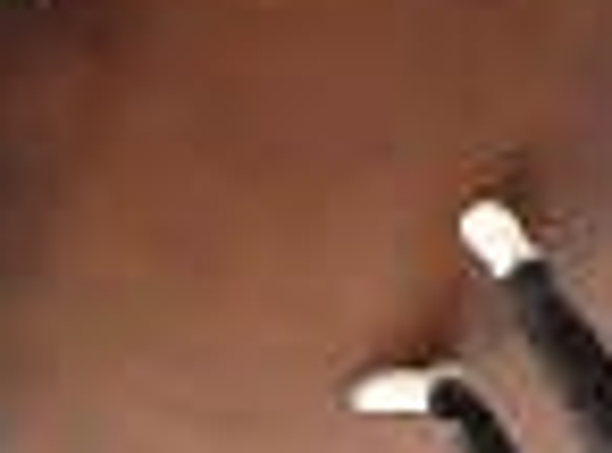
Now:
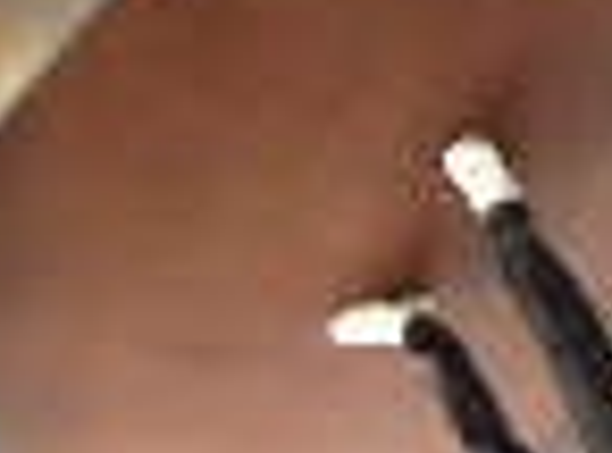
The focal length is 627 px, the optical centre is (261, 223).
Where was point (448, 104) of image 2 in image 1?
[463, 172]
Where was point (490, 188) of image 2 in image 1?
[508, 252]
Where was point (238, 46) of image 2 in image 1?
[253, 119]
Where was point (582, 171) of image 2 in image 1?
[606, 236]
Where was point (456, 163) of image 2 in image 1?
[473, 230]
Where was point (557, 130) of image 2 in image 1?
[576, 195]
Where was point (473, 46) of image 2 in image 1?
[484, 114]
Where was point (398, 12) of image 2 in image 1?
[407, 82]
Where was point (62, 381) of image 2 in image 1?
[88, 447]
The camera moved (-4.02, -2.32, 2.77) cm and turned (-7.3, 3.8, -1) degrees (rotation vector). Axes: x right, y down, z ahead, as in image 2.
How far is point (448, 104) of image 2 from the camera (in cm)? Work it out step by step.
Same point in image 1: (463, 172)
Lens distortion: small
With the camera's turn undone = (463, 172) rotated by (7.3, -3.8, 1) degrees = (423, 95)
Disparity in x = 423 - 448 = -25 px
Pixels from centre = 423 - 261 = 162 px
Depth = (focal length · move right - pixels from centre · move ahead) / disparity = (627 · (-4.02) - 162 · 2.77) / (-25) = (-2520.54 - 448.74) / (-25) = -2969.28 / (-25) = 118.8 cm
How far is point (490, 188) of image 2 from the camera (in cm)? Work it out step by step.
Same point in image 1: (508, 252)
Lens distortion: too large to triangulate
Depth ≈ 122.8 cm
